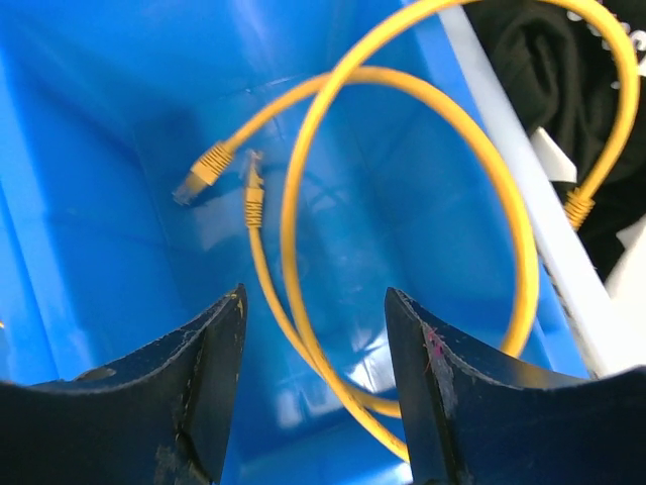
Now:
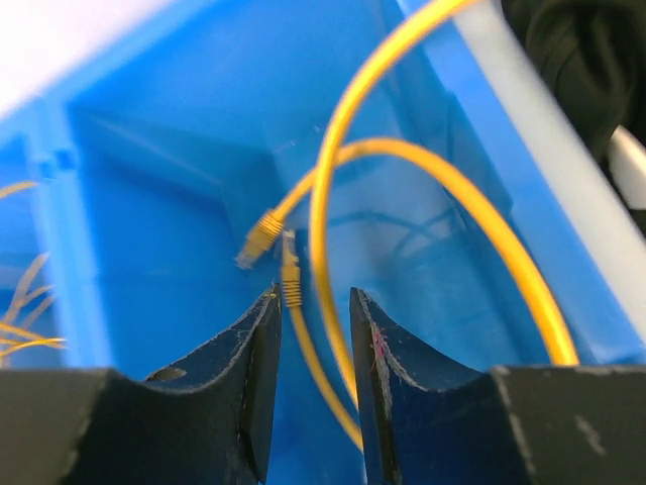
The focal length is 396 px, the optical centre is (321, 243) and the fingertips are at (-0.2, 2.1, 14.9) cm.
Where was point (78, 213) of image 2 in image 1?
[17, 138]
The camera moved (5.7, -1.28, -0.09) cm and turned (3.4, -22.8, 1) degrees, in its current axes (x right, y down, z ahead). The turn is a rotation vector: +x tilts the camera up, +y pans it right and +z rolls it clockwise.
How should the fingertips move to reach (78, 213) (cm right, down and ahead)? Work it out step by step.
Same point in image 1: (17, 138)
Lens distortion: small
Without the rotation = (17, 138) rotated by (-3.4, 22.8, -1) degrees = (218, 183)
Shift in x = 218 - 78 = 140 px
Pixels from centre = 218 - 321 = -103 px
Depth = (focal length · move right - pixels from centre · move ahead) / shift = (396 · 5.7 - (-103) · (-0.09)) / 140 = (2257.2 - 9.27) / 140 = 2247.93 / 140 = 16.1 cm
Right of the camera = (x - centre x) · depth / focal length = (78 - 321) · 16.1 / 396 = -9.9 cm
Down from the camera = (y - centre y) · depth / focal length = (213 - 243) · 16.1 / 396 = -1.2 cm
From the fingertips = (right, down, depth) - fingertips = (-9.9, -1.2, 16.1) - (-0.2, 2.1, 14.9) = (-9.7, -3.3, 1.2) cm
Would the fingertips close on that exact spot? no
